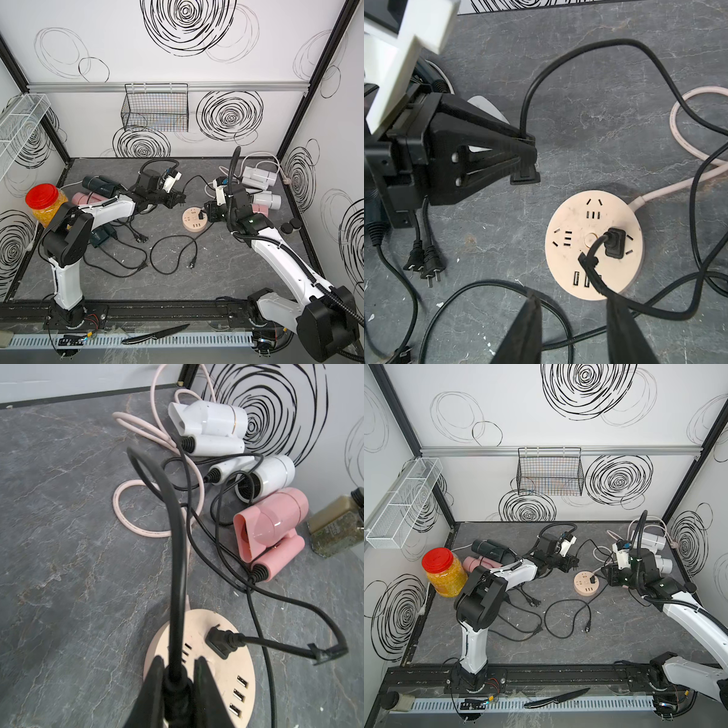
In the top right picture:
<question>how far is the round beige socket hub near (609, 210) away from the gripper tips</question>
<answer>7.0 in</answer>
